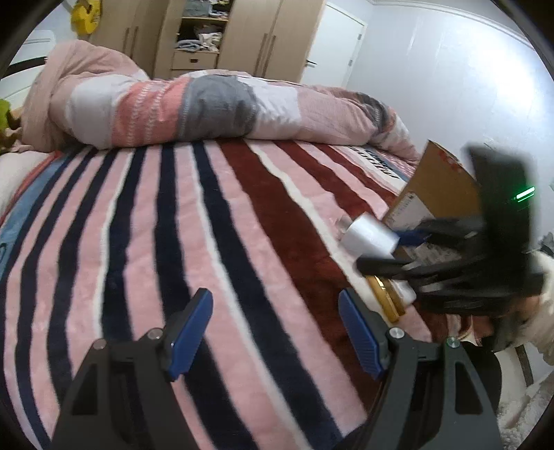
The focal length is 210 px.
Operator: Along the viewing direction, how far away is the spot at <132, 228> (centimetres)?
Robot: I'd estimate 22.3 cm.
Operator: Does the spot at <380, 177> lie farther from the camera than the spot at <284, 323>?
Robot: yes
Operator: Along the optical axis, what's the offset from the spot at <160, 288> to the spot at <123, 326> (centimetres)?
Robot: That's about -4.1 cm.
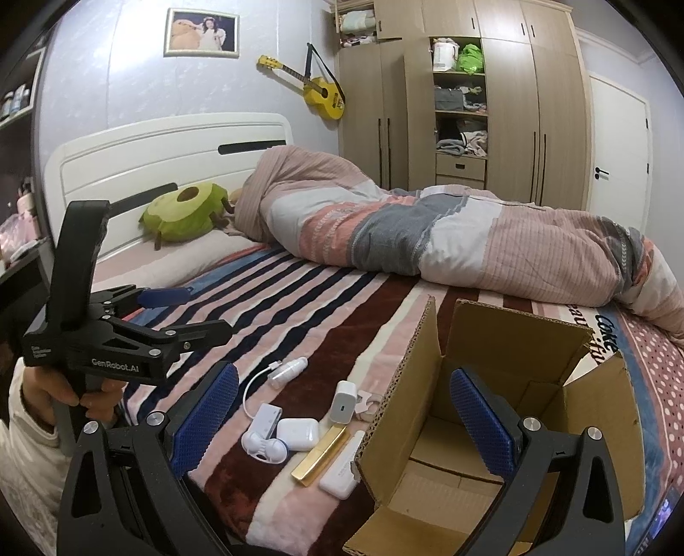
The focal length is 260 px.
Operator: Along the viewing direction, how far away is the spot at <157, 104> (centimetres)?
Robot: I'd estimate 78.7 cm.
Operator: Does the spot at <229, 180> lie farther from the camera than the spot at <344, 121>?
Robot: no
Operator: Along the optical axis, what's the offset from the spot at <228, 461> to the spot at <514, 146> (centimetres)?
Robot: That's about 115.6 cm.
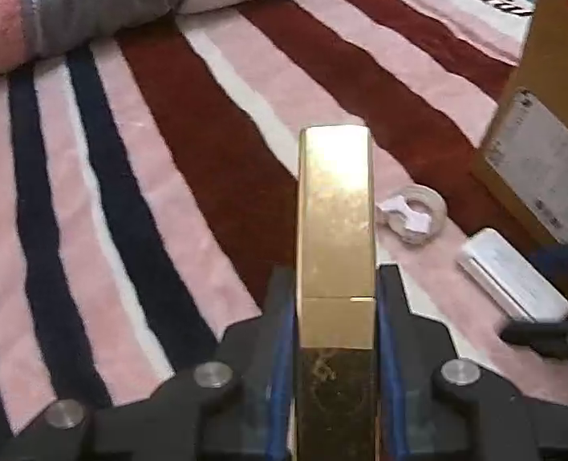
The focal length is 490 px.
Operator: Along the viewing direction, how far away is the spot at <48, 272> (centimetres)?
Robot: I'd estimate 31.2 cm.
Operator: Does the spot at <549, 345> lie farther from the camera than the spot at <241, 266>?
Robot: no
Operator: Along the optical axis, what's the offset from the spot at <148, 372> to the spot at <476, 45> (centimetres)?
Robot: That's about 24.0 cm.
